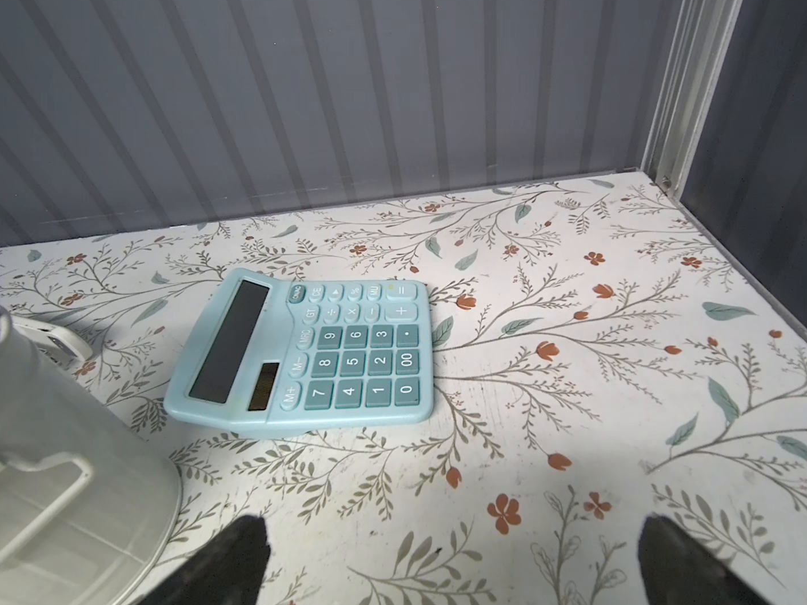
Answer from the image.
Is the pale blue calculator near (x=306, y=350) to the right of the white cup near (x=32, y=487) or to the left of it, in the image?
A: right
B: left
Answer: A
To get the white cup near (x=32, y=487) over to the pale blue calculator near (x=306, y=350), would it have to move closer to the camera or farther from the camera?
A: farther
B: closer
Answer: A
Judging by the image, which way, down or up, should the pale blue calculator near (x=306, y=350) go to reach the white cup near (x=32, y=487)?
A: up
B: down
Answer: B
